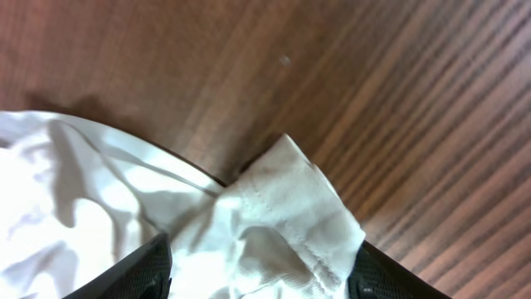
the white cloth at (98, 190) lateral position vs fingertips (centimetres; count left as positive) = 7
end effector to the white cloth axial (centimetres) = 2
